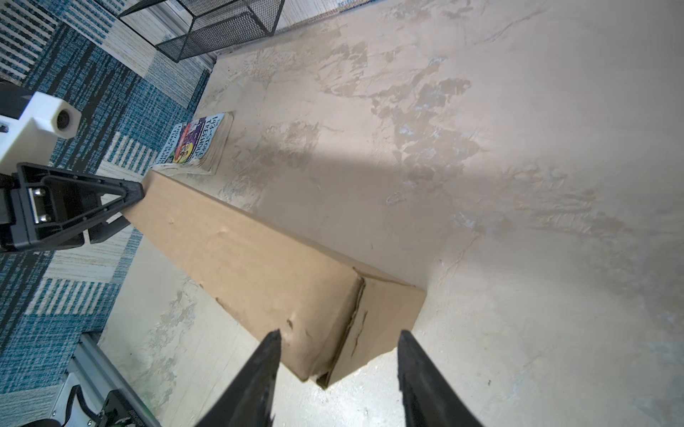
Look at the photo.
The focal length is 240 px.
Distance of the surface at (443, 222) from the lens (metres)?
0.261 m
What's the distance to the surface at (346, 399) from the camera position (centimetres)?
25.3 cm
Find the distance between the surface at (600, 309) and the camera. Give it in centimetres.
18.8 cm
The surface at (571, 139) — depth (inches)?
9.0 in
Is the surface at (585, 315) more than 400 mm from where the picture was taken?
No
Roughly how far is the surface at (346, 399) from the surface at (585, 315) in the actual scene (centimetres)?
22.5 cm
